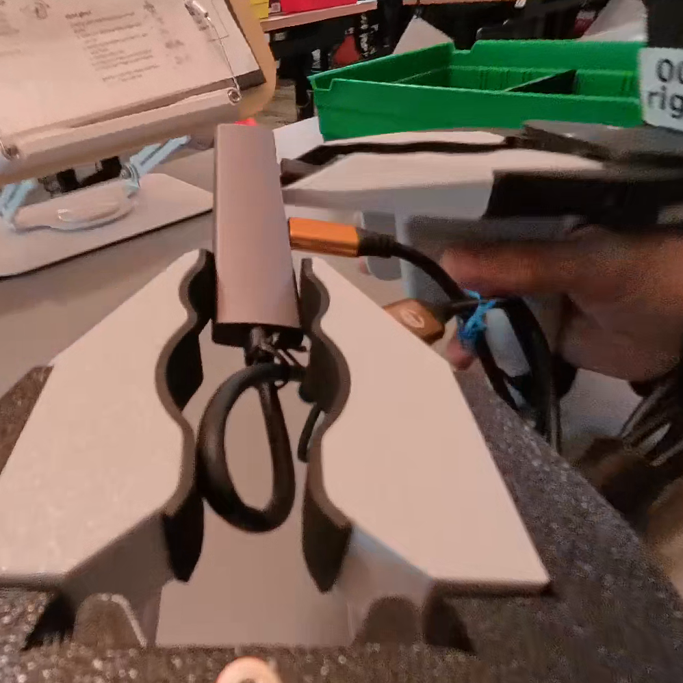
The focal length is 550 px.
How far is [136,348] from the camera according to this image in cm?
9.5

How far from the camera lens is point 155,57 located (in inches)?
16.11

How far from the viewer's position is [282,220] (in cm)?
15.8

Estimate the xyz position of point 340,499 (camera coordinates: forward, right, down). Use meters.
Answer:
(0.074, -0.001, 0.020)

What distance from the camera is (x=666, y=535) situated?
0.736 ft

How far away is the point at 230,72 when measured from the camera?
45.2 cm

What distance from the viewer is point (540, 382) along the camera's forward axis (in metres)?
0.228

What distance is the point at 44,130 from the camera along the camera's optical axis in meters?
0.343

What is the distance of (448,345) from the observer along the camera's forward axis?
23.9 cm

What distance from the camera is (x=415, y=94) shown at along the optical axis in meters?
0.429
